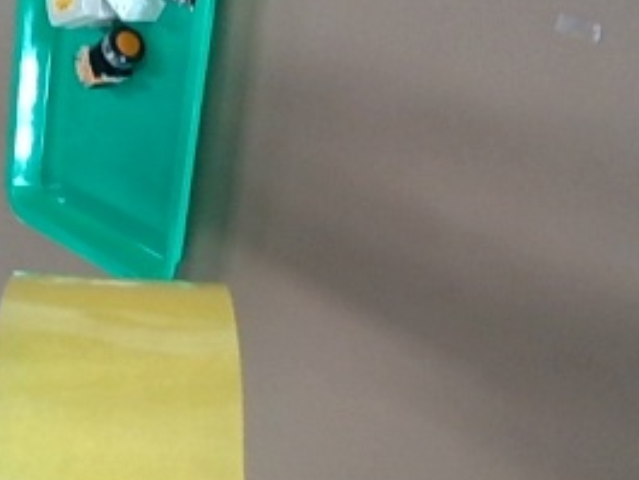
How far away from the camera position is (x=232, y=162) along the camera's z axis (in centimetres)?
75.5

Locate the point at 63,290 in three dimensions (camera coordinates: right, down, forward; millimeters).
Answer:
(-56, 11, 201)

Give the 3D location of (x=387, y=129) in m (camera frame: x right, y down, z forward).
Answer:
(0.045, -0.076, 0.651)

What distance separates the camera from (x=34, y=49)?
88.3cm

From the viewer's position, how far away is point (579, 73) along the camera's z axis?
1.825 feet

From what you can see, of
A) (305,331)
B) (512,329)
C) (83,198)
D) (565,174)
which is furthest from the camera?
(83,198)

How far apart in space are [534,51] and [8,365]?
0.46 metres

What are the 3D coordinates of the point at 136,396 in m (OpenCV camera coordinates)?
(-0.036, 0.031, 0.179)

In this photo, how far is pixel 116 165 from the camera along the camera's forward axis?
0.85 meters

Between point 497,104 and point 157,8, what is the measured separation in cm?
31.3

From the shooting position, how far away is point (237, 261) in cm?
76.8

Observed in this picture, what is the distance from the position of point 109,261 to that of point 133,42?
19.9cm

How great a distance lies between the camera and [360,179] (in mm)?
671

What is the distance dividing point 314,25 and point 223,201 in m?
0.17

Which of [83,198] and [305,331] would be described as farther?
[83,198]

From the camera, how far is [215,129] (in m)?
0.76

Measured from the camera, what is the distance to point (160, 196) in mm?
814

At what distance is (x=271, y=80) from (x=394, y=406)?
0.26 meters

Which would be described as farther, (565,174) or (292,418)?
(292,418)

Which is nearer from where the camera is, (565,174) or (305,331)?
(565,174)

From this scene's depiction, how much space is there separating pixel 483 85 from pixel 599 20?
3.22 inches

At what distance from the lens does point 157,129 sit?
0.80m

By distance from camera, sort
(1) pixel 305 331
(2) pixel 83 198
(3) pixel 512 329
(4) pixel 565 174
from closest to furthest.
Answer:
1. (4) pixel 565 174
2. (3) pixel 512 329
3. (1) pixel 305 331
4. (2) pixel 83 198
